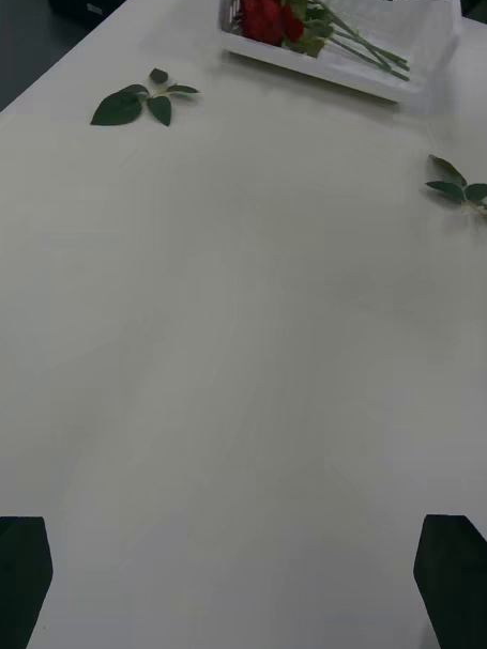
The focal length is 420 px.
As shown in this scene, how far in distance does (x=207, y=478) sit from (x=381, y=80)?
0.629 m

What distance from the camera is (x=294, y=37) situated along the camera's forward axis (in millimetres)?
674

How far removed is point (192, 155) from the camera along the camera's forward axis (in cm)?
53.2

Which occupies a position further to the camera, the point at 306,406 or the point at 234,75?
the point at 234,75

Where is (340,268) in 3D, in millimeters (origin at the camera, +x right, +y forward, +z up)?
(110, 476, 63)

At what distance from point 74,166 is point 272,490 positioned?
418 millimetres

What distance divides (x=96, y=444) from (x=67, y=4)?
2504 mm

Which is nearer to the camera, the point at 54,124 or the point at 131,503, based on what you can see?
the point at 131,503

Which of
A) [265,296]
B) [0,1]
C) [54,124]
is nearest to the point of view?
[265,296]

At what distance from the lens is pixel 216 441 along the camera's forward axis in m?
0.353

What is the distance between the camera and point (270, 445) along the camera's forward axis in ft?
1.180

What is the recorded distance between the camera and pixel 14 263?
40.6cm

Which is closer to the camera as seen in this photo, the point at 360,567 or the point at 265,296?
the point at 360,567

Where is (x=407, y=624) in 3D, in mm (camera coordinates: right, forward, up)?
(120, 310, -222)

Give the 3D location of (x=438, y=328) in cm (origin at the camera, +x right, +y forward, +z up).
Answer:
(21.1, 45.6, -0.5)

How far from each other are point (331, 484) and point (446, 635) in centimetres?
27.3

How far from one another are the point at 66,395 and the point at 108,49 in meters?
0.553

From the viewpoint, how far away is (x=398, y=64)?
28.71 inches

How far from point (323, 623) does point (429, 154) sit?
611 millimetres

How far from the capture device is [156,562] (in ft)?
0.989

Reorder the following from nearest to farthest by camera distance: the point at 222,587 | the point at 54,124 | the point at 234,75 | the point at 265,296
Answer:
the point at 222,587
the point at 265,296
the point at 54,124
the point at 234,75

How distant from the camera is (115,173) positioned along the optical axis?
1.612ft

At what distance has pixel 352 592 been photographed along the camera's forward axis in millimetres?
314
